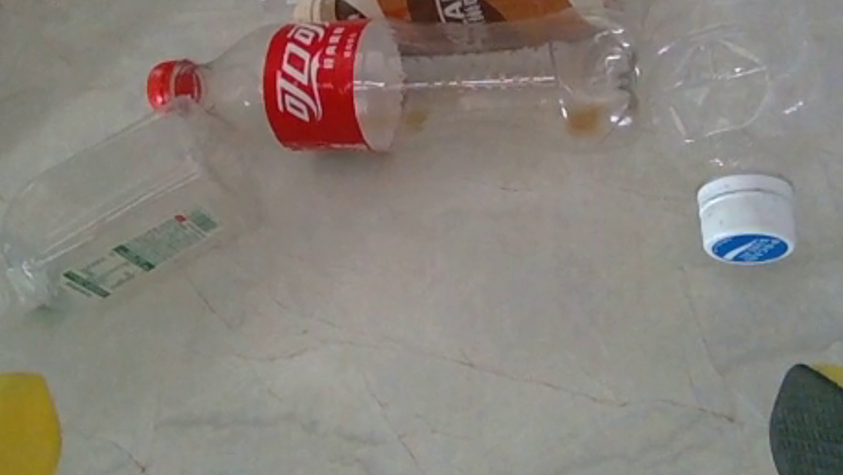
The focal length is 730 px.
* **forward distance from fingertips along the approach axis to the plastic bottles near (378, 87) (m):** 0.226
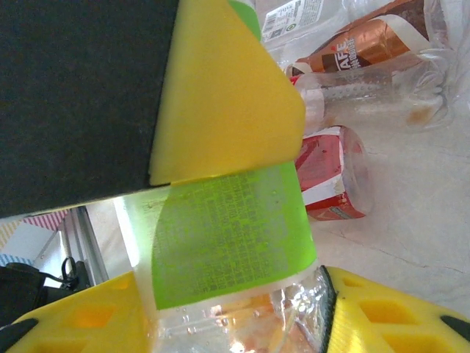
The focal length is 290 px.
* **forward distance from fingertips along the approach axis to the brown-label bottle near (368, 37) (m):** 0.205
